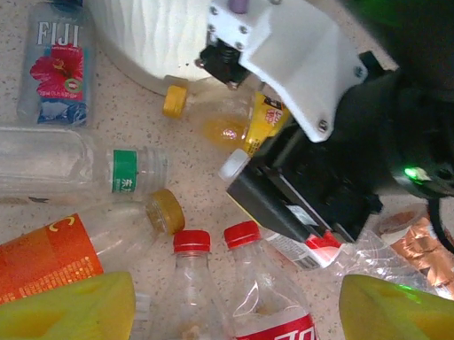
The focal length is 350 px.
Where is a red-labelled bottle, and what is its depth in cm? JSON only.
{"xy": [277, 337], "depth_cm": 25.0}
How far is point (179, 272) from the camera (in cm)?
27.6
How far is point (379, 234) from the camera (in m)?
0.355
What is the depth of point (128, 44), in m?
0.314
